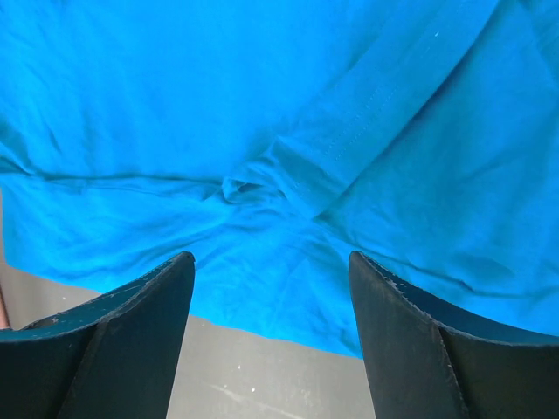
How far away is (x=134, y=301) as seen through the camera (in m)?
0.089

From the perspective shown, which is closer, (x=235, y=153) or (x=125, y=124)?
(x=235, y=153)

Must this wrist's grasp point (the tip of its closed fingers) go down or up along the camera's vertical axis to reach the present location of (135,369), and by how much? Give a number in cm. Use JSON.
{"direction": "down", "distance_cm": 2.0}

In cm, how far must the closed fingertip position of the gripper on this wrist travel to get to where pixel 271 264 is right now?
8.3

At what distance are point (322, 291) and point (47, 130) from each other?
0.327 m

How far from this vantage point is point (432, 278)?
0.171 m

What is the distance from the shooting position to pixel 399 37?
0.544ft

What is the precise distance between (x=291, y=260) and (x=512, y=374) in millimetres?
173

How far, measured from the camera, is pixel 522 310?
0.145m

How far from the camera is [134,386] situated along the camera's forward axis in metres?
0.085

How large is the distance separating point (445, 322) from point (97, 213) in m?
0.319

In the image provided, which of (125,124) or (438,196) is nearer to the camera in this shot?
(438,196)

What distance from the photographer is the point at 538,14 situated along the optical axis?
0.452ft

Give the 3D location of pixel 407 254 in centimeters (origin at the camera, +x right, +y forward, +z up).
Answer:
(6.7, 18.0, -2.2)

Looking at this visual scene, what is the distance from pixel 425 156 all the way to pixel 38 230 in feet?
1.357

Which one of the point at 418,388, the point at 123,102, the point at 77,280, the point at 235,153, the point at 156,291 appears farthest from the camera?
the point at 77,280

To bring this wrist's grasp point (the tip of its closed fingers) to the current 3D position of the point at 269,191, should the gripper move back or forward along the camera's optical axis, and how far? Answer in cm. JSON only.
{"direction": "forward", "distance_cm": 7.2}

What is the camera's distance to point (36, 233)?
1.283 ft

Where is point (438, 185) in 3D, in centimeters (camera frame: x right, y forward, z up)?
(7.8, 16.8, 1.3)

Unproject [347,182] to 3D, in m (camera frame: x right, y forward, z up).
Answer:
(0.038, 0.190, 0.017)

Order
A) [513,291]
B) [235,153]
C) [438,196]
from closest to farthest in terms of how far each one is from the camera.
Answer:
1. [513,291]
2. [438,196]
3. [235,153]

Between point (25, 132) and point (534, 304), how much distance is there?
466 mm

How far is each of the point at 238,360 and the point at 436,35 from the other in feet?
0.839

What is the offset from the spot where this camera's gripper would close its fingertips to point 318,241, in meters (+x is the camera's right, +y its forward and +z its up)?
(0.027, 0.060, 0.003)

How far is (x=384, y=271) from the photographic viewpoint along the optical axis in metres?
0.116

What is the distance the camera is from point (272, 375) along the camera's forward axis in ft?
0.849
